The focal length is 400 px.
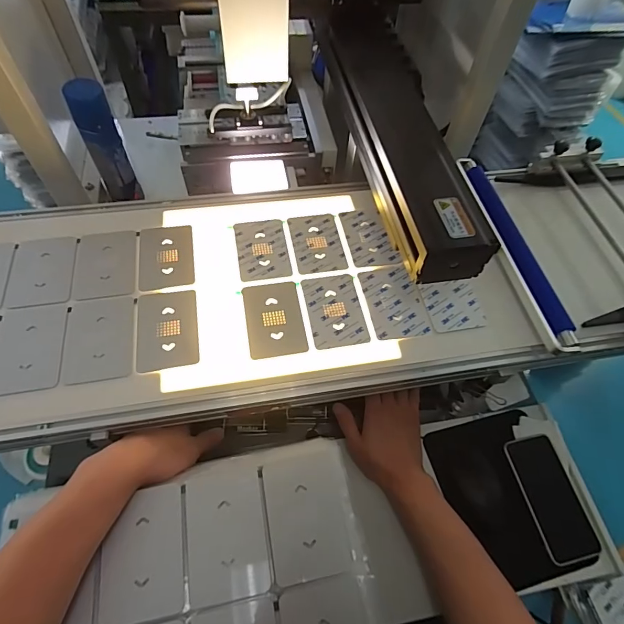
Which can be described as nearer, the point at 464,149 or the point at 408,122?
the point at 408,122

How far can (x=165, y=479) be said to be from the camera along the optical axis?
1.446 feet

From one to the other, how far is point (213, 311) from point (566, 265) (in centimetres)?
55.4

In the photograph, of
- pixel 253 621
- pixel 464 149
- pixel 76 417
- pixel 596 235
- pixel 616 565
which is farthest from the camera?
pixel 464 149

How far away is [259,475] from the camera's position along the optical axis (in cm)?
44.3

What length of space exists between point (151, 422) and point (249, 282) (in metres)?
0.218

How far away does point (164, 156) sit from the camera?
103.6 centimetres

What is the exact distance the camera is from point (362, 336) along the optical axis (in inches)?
20.77

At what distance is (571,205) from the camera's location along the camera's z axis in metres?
0.669

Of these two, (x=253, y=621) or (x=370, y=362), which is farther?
(x=370, y=362)

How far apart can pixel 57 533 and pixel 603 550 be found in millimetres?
666

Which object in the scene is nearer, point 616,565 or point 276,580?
point 276,580

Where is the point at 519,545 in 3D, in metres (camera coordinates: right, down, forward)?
(0.276, 0.310, 0.534)

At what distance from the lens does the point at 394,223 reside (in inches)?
20.29

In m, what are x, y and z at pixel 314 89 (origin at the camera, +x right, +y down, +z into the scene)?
(0.005, -0.471, 0.854)

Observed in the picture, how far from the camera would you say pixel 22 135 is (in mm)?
589

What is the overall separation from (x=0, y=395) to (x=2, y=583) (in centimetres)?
21.5

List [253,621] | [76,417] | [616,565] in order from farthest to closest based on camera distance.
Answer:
[616,565] → [76,417] → [253,621]

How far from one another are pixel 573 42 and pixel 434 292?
1206mm

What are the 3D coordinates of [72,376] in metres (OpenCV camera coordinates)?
(-0.288, 0.077, 0.483)

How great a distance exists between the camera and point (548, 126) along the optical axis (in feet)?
4.561

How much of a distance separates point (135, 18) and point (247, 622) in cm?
247.6

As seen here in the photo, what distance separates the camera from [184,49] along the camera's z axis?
2.976 ft
